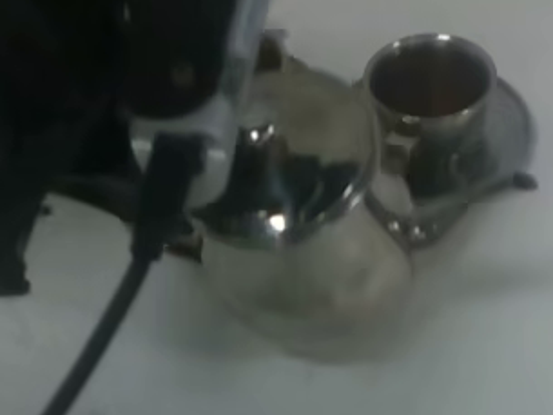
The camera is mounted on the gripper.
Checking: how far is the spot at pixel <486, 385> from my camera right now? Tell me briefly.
Close to 0.429 m.
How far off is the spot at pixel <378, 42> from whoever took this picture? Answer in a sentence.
I'd estimate 0.587 m.
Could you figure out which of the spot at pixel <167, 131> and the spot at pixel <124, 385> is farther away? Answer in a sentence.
The farther one is the spot at pixel <124, 385>.
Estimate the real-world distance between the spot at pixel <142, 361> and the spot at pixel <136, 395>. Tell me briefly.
About 0.017 m apart.
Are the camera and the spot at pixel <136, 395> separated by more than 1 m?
no
